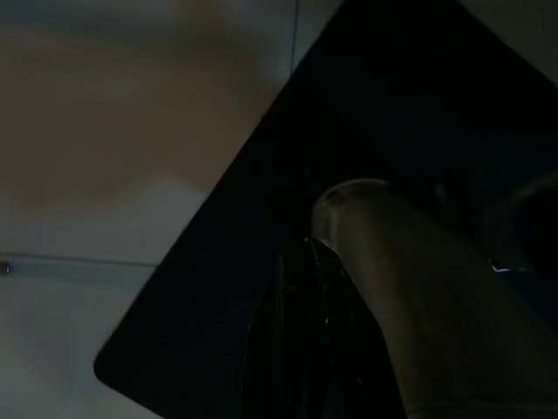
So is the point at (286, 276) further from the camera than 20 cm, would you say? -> Nope.
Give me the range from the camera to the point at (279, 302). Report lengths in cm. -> 7.6
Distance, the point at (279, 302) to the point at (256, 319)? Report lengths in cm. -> 0.7
